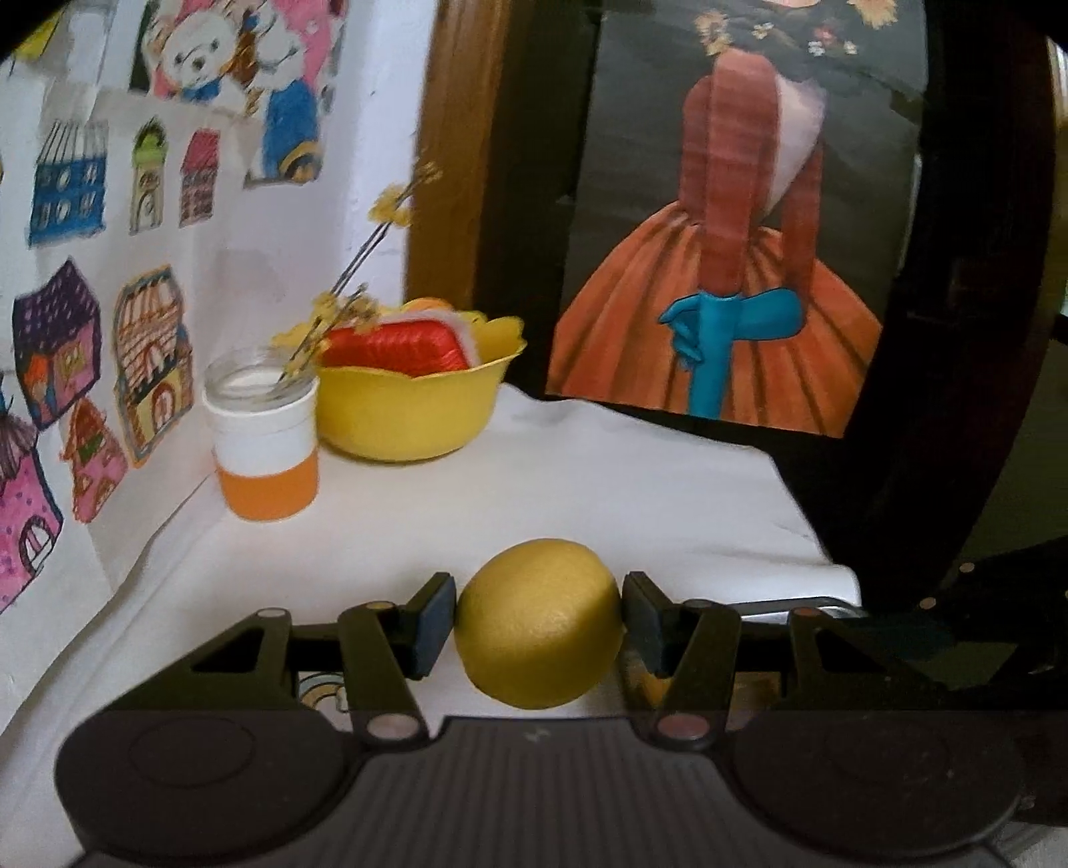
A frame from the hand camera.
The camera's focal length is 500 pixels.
1. If something struck the yellow bowl located at (372, 414) on its left as seen in the photo, would the yellow bowl located at (372, 414) move toward the edge or the middle of the frame?
a: the edge
b: the middle
b: the middle
2. If the white-and-orange cup tows the lemon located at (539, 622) behind it, which way is the pair heading in the image, right or left?
a: left
b: right
a: left
3. If someone looks at this photo as it is, which side, left or right, should they search for the white-and-orange cup?
a: right
b: left
b: left
